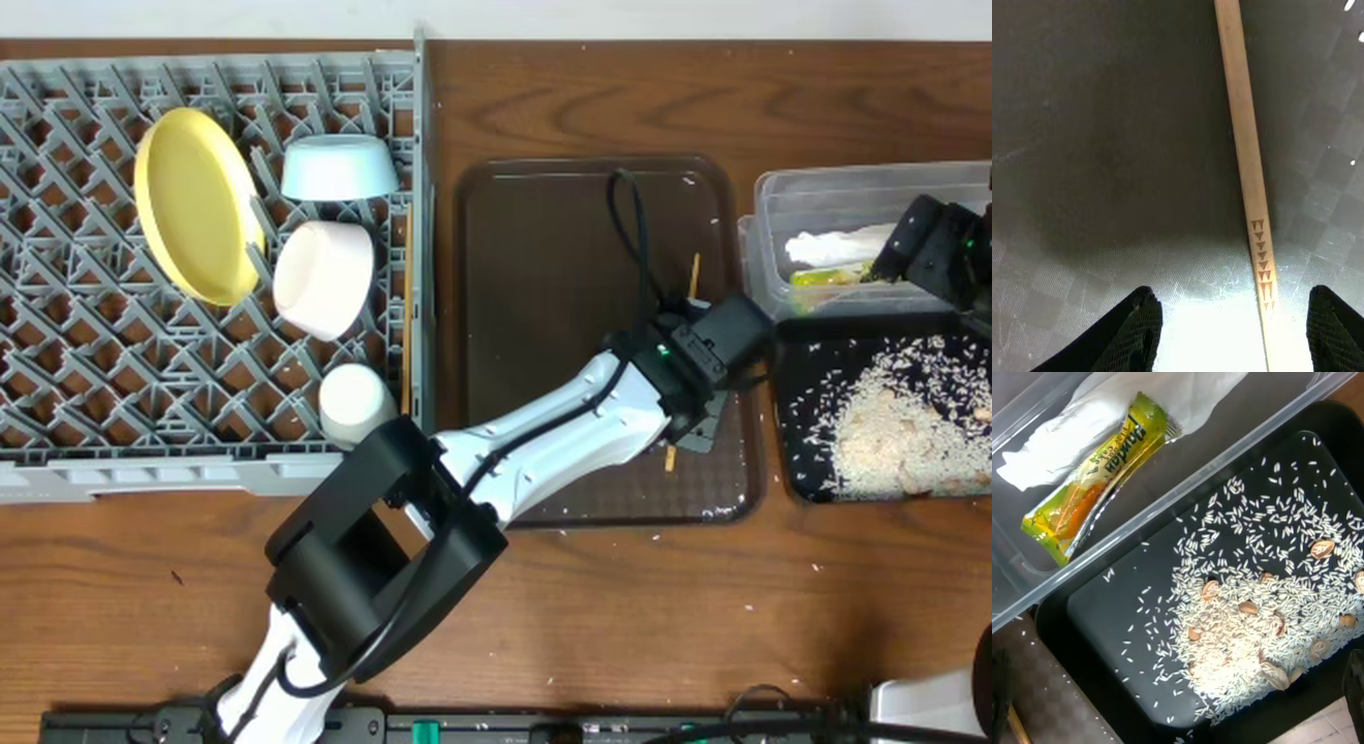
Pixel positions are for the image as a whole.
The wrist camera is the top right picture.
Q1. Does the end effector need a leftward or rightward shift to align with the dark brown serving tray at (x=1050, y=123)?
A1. Left for the dark brown serving tray at (x=1050, y=123).

